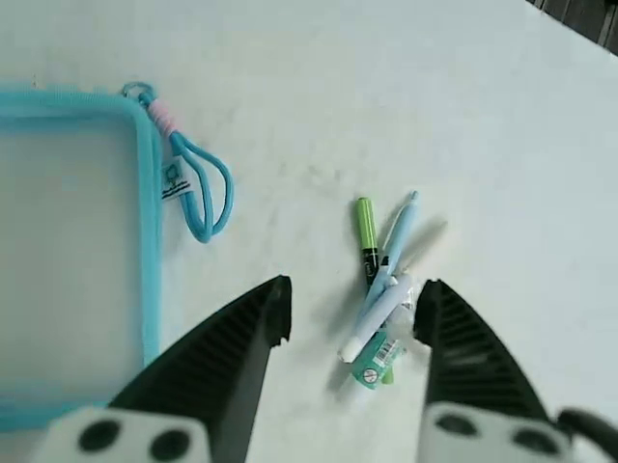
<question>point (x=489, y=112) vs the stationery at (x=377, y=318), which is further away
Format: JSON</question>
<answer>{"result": "point (x=489, y=112)"}</answer>
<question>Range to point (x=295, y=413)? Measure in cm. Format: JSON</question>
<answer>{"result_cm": 30.5}</answer>
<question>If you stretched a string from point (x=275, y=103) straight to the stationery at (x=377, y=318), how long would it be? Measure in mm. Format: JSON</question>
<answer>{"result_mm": 183}</answer>
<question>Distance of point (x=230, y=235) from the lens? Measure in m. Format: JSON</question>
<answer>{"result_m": 0.317}</answer>
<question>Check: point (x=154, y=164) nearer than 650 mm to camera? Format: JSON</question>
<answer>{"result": true}</answer>
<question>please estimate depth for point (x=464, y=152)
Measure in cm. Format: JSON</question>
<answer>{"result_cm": 37.2}</answer>
